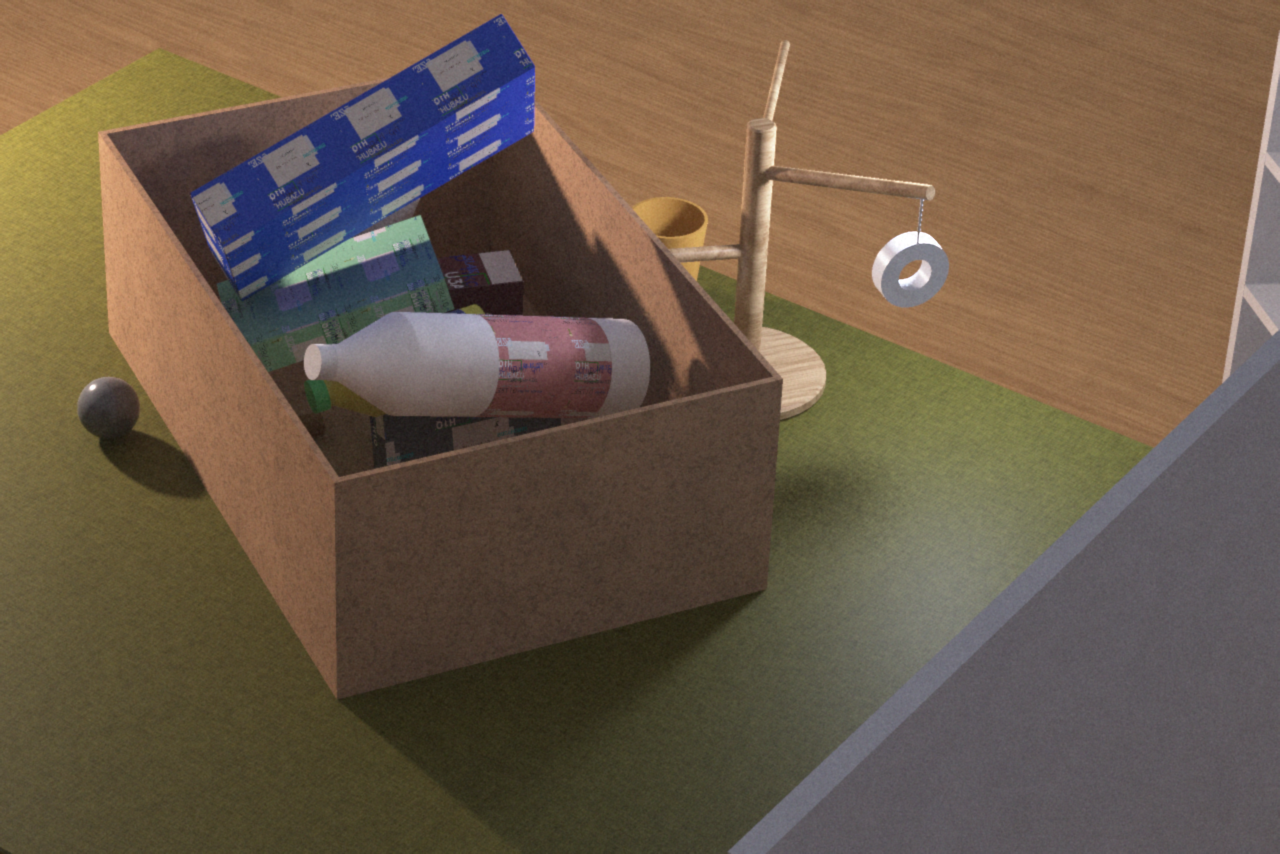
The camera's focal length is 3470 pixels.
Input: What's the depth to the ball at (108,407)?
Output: Around 3.13 m
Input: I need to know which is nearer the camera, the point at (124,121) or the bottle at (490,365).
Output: The bottle at (490,365)
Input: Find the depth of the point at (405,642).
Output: Around 2.87 m
